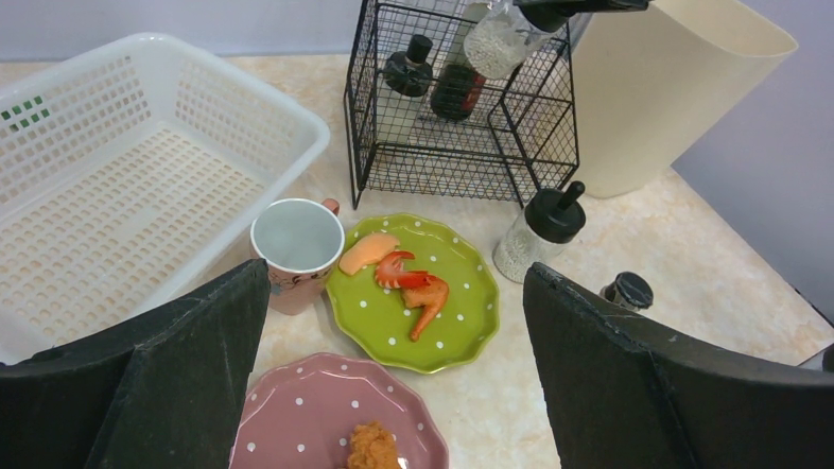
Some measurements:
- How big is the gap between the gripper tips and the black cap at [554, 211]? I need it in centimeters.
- 38.7 centimeters in a straight line.
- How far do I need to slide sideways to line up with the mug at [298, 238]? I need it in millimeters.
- 92 millimeters to the left, more or less.
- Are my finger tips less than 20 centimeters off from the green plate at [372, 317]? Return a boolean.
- False
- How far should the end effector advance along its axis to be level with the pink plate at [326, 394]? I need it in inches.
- Estimated 2.4 inches.
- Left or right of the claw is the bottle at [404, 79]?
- Right for the bottle at [404, 79].
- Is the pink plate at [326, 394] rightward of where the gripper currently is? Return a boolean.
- False
